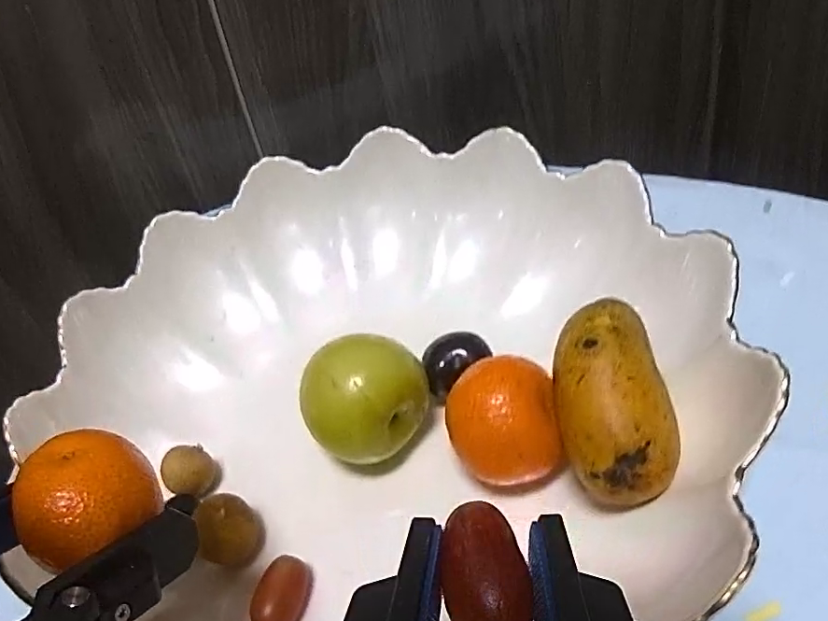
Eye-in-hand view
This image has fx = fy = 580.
Assuming the lens faces north, is the spotted yellow mango west or east of the green apple? east
After releasing the spotted yellow mango, which way in the camera image should the wrist move to get to the green apple, right or left? left
Counting pixel columns from the left edge, does the bowl at pixel (251, 299) come before the middle column? yes
Which of the spotted yellow mango or the small red tomato-like fruit at pixel (282, 593) has the larger y coordinate if y increases upward in the image? the spotted yellow mango
Which way, right or left, should you tell someone standing in front of the camera and facing it to turn so the small red tomato-like fruit at pixel (282, 593) is straight ahead? right
